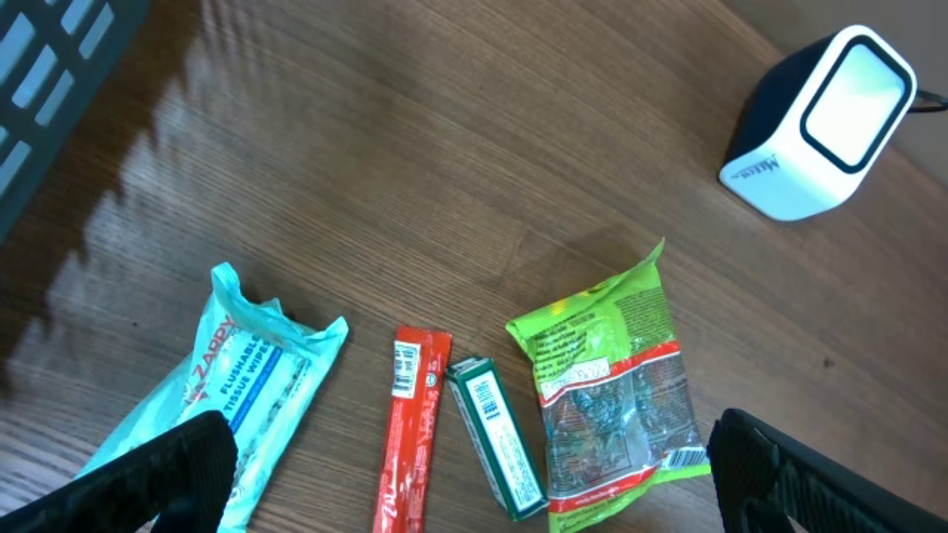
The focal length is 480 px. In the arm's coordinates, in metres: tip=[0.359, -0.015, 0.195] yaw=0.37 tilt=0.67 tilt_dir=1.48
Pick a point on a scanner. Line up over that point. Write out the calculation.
Scanner: at (822, 126)
Where the gripper would land: (358, 366)
Error right in the image: about 0.319 m
Error up in the image: about 0.172 m
Image right, in the arm's axes = (cos(yaw), sin(yaw)) = (cos(0.37), sin(0.37)) = (0.932, 0.362)
Image up, in the arm's axes = (-sin(yaw), cos(yaw)) = (-0.362, 0.932)
Move = error right * image right + error up * image up = 0.319 * (0.932, 0.362) + 0.172 * (-0.362, 0.932) = (0.235, 0.276) m
New position = tip + move = (0.359, -0.015) + (0.235, 0.276) = (0.594, 0.261) m
Length of the move = sqrt(0.235^2 + 0.276^2) = 0.362 m
Lined up to begin with (within 0.02 m)? 0.362 >= 0.02, so no
